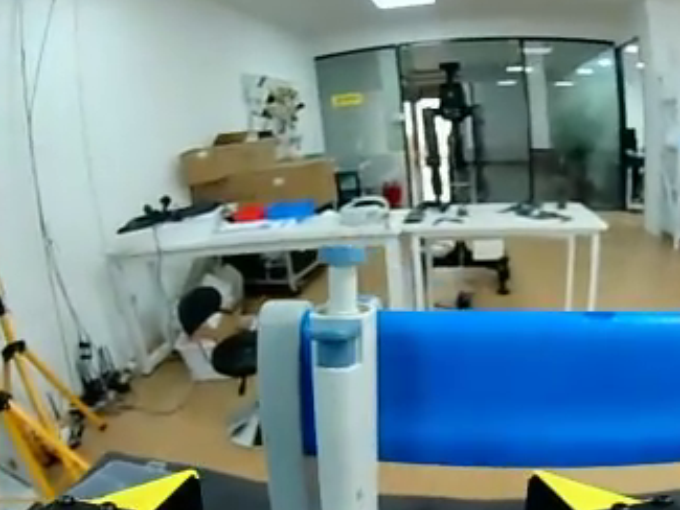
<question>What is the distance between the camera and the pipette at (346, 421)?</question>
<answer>About 0.160 m.</answer>
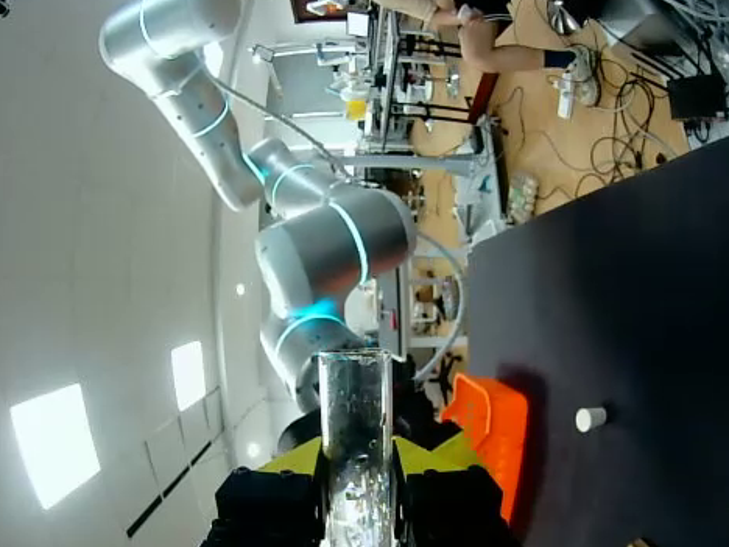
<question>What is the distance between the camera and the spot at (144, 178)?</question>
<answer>About 2.186 m.</answer>
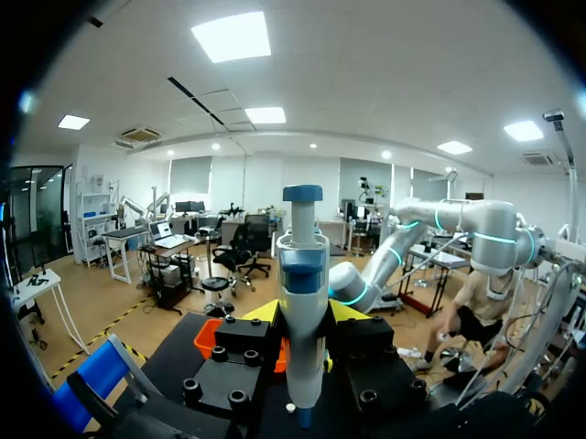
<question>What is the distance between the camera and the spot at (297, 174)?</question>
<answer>About 5.128 m.</answer>
